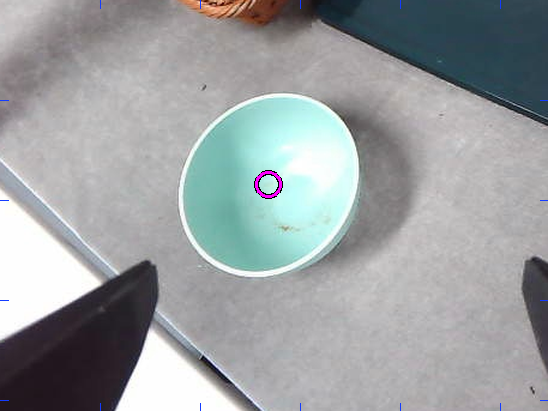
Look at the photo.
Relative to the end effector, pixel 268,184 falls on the left.
